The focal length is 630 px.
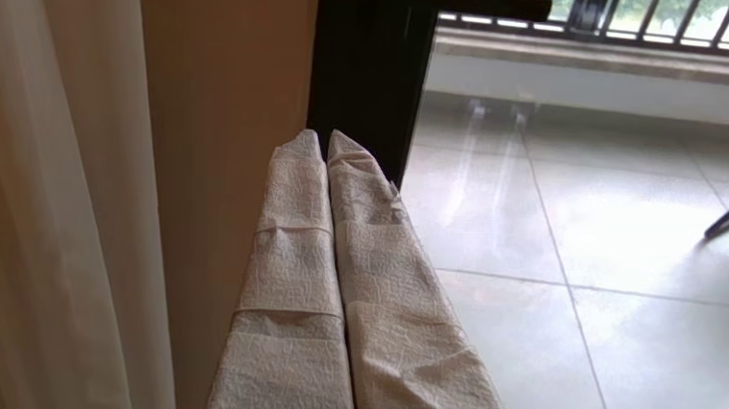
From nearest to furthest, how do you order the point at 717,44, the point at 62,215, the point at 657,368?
the point at 62,215
the point at 657,368
the point at 717,44

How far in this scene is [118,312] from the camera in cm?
50.2

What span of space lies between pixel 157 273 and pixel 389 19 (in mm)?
290

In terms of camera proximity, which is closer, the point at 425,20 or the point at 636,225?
the point at 425,20

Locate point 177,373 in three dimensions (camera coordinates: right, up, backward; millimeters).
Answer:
(-219, -200, -712)

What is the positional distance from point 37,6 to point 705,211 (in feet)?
6.470

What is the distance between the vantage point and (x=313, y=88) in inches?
22.24

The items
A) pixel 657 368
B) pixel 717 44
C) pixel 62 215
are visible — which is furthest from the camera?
pixel 717 44

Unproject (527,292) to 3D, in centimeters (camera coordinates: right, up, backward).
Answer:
(39.4, -22.0, -163.2)

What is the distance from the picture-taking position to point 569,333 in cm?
156.5

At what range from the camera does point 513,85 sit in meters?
2.077

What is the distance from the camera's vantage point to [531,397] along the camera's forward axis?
142.3 centimetres

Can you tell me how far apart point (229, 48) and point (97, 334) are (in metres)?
0.254

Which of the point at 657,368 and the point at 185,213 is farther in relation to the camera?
the point at 657,368

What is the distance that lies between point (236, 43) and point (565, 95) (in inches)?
71.34

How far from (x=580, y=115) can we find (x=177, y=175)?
6.062 feet

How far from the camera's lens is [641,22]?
2088 mm

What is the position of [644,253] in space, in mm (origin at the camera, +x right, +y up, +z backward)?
(734, -132, -1795)

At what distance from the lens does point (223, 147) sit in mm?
515

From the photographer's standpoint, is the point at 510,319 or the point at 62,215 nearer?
the point at 62,215

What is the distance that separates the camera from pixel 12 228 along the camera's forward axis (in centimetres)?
40.3

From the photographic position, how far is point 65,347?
0.480 m

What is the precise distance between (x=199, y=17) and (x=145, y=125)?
0.294ft
